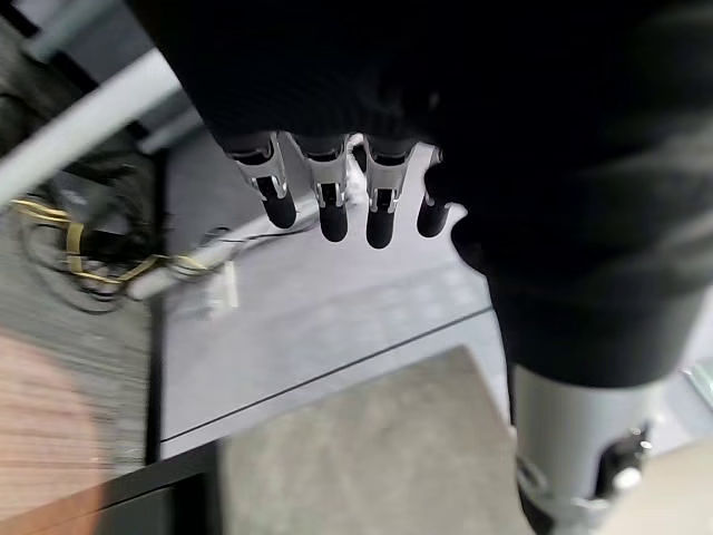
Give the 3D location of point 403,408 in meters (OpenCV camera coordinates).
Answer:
(0.023, 0.064, 0.189)

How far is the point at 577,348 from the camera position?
68 millimetres

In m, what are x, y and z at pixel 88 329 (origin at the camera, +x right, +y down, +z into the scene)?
(-0.611, 0.088, 0.787)

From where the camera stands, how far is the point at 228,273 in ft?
2.906

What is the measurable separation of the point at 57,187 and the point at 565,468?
106.1 cm

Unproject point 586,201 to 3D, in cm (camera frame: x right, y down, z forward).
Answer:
(3.5, -1.4, 5.4)

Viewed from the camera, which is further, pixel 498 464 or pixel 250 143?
pixel 498 464

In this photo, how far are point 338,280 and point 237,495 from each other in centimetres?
60.4

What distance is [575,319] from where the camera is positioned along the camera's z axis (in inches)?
2.55

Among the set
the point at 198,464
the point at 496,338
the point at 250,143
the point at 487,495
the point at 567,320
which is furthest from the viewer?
the point at 496,338

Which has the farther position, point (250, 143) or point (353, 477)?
point (353, 477)

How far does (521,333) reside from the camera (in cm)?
7.3

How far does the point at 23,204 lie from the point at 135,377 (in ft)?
1.453

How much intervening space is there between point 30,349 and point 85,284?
0.632 ft

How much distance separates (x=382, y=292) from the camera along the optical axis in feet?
2.432

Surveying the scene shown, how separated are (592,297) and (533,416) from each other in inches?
1.46

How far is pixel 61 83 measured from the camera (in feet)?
3.115

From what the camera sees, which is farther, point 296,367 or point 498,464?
point 296,367

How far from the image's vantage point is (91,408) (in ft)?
2.407

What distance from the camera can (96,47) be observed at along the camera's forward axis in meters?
1.031

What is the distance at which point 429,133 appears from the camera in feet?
0.213

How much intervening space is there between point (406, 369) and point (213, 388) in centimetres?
69.4

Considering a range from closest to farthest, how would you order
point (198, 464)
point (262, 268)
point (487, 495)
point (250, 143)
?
point (250, 143) → point (487, 495) → point (198, 464) → point (262, 268)
